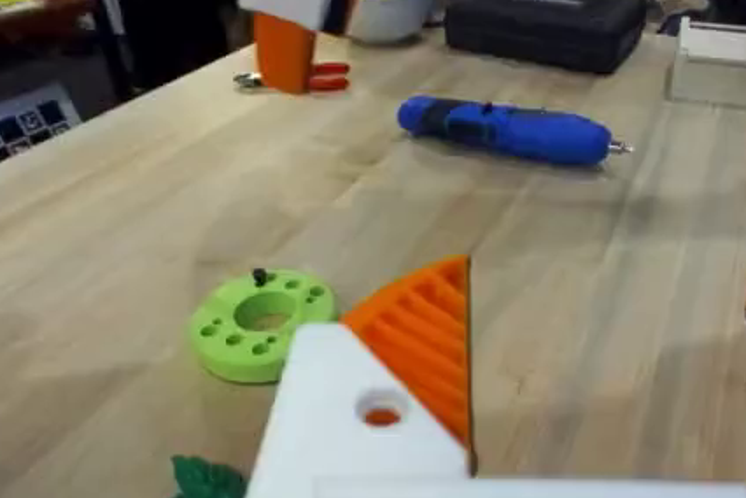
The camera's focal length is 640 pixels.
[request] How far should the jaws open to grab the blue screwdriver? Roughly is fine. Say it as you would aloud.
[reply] Four centimetres.
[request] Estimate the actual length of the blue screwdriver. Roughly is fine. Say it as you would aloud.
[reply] Twenty-two centimetres.
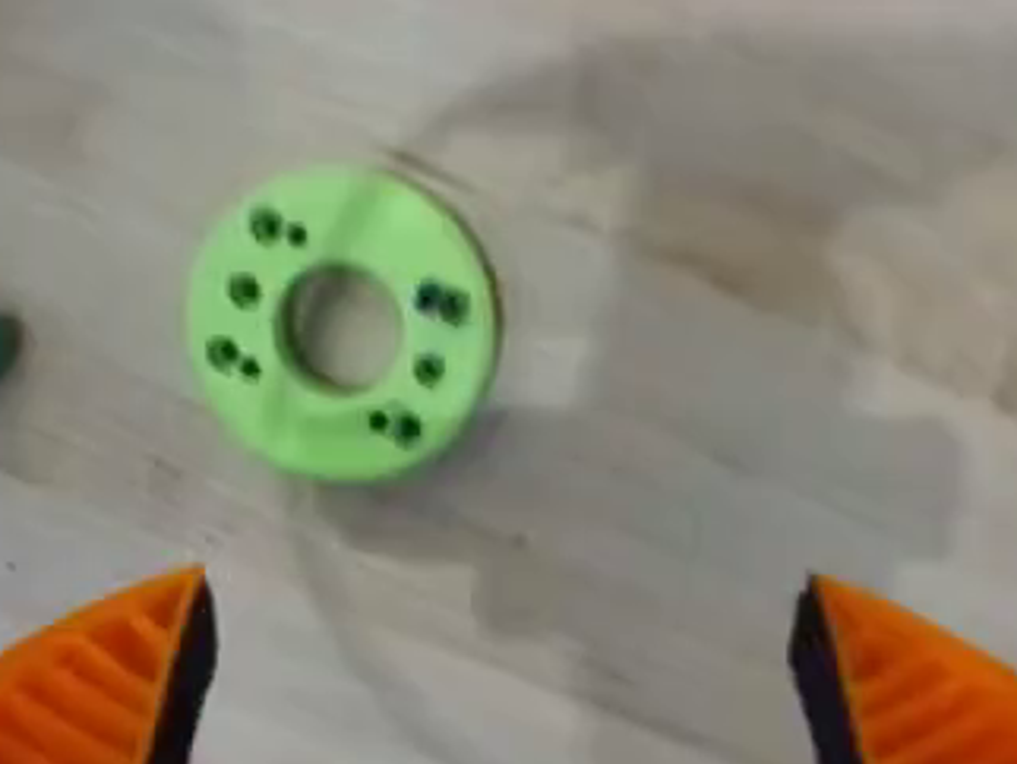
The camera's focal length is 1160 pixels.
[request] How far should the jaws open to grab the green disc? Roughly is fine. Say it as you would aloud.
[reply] Nine centimetres.
